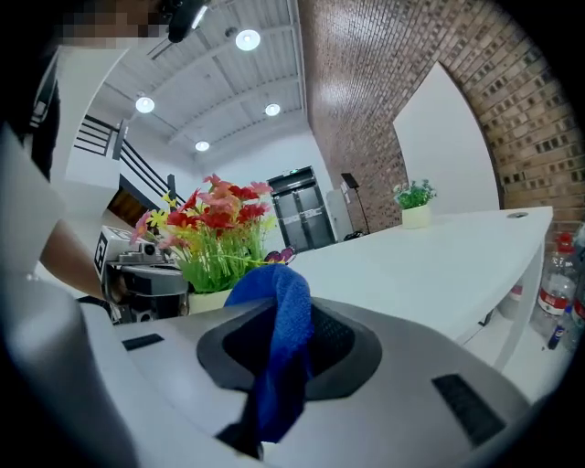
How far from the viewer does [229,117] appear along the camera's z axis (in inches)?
174.47

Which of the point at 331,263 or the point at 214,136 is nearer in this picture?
the point at 331,263

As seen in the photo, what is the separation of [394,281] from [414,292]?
0.164 feet

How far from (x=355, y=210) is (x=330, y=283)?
3855mm

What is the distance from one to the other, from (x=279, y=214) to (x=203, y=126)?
4.938 metres

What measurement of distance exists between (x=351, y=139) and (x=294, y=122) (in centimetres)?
423.4

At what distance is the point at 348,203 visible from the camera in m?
4.005

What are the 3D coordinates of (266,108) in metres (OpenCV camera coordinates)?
(-0.915, -4.283, 3.910)

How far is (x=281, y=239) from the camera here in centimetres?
570.4

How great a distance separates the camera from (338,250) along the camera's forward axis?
1.663ft

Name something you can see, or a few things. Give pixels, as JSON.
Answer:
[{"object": "cloth", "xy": [282, 335]}, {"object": "cream pot", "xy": [207, 300]}]

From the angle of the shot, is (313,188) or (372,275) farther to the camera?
(313,188)

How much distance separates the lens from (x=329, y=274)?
12.15 inches

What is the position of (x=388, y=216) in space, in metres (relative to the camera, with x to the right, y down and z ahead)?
(1.634, -0.218, 2.046)

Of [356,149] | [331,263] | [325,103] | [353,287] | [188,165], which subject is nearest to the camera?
[353,287]

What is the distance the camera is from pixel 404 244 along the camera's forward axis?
0.311 meters

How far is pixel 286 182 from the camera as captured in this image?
5.603 meters

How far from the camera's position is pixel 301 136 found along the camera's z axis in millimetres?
5306
